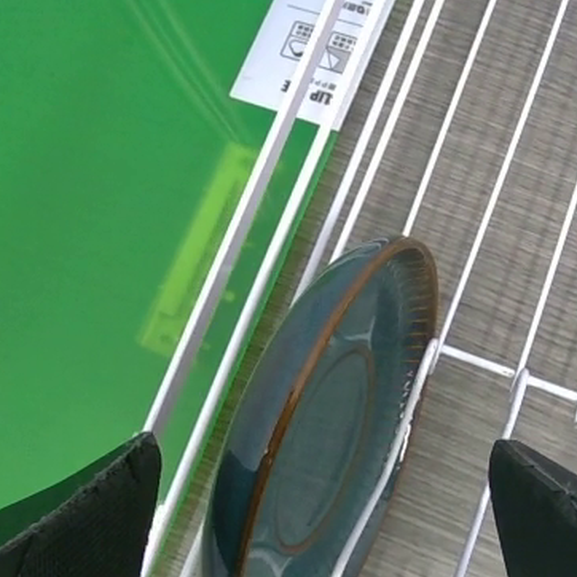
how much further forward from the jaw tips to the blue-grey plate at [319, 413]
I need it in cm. 3.1 centimetres.
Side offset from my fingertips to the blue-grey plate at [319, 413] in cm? 0.4 centimetres left.
